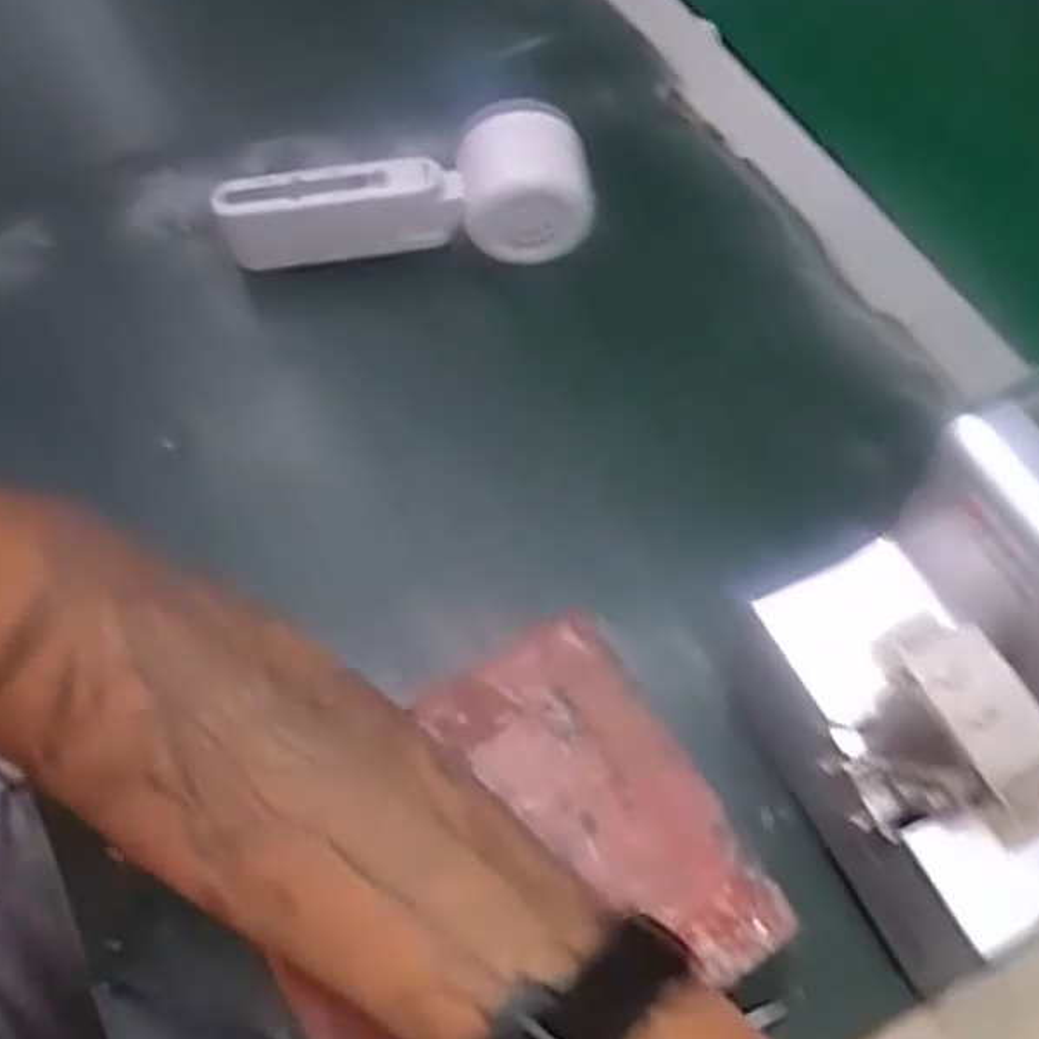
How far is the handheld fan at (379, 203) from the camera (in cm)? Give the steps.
Opposite edges: (234, 258), (588, 162)
True size: about 16.3 cm
Apparent size = sqrt((588 - 234)^2 + (258 - 162)^2) = 367 px
Focal length: about 1140 px
Distance = focal length * true size / apparent size = 1140 * 16.3 / 367 = 50.6 cm
